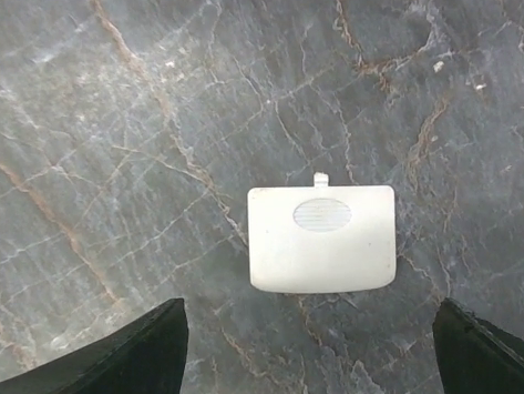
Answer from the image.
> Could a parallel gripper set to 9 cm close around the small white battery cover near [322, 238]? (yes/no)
Yes
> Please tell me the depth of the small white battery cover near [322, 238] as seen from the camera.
About 16.0 cm
